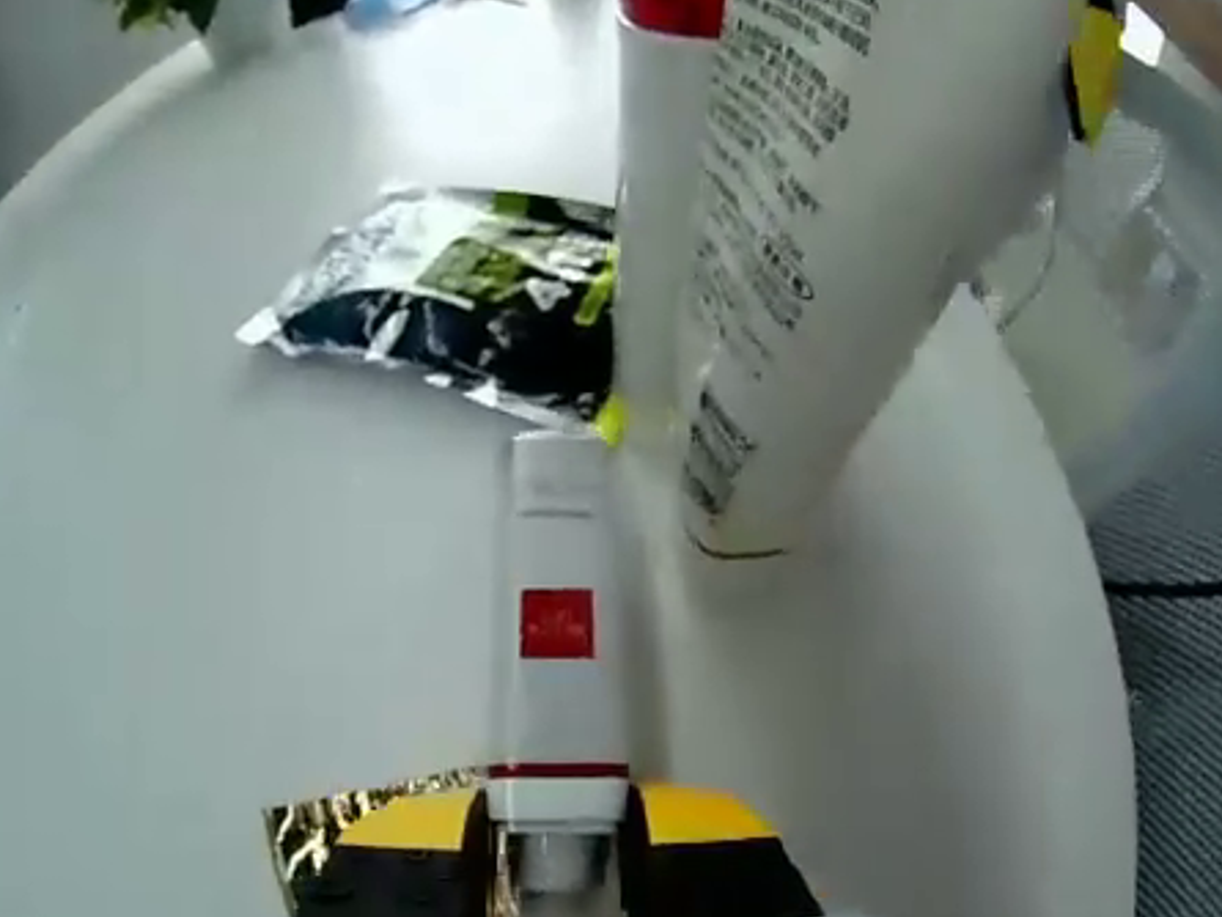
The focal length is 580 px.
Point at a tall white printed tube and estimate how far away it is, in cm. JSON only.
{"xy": [860, 168], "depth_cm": 4.1}
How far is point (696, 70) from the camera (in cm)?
6.3
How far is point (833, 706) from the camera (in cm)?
13.2
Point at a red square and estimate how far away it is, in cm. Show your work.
Position in the image: (558, 594)
Edges: (520, 624), (594, 624)
Span in the image = 594 − 520 = 74 px
Physical span ≈ 1.6 cm
Depth = focal length × physical span / span in the image = 580 × 1.6 / 74 = 12.5 cm
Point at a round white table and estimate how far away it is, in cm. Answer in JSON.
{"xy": [91, 635], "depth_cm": 16.0}
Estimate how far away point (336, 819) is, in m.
0.13
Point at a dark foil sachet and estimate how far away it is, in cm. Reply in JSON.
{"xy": [459, 289], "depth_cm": 20.1}
